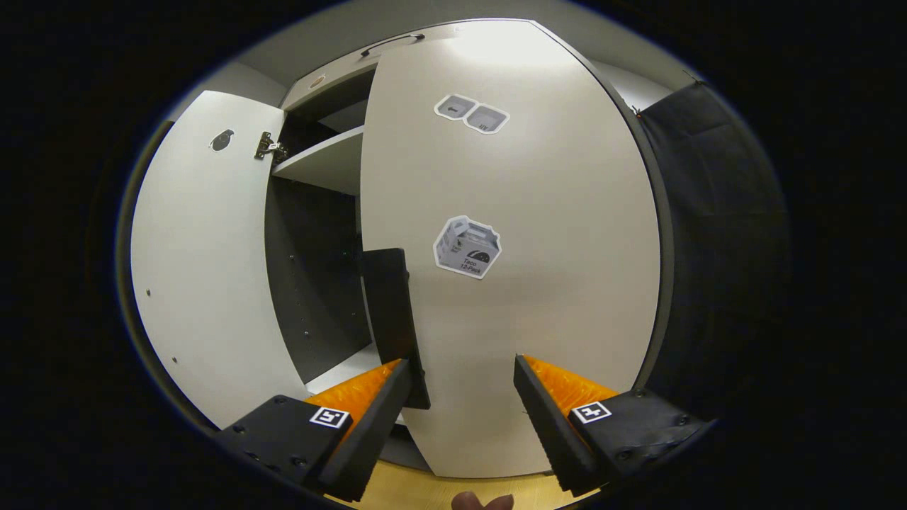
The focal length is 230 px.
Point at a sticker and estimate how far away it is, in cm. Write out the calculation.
Pixel: (467, 246)
Opposite edges: (439, 235), (494, 260)
Size in the image = √((494 - 439)² + (260 - 235)²) = 60 px
Actual size ≈ 4.2 cm
Depth = focal length × actual size / size in the image = 230 × 4.2 / 60 = 16.1 cm
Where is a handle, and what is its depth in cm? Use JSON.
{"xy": [393, 319], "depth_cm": 13.6}
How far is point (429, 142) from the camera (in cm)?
15.7
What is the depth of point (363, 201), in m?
0.165
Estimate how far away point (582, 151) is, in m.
0.139
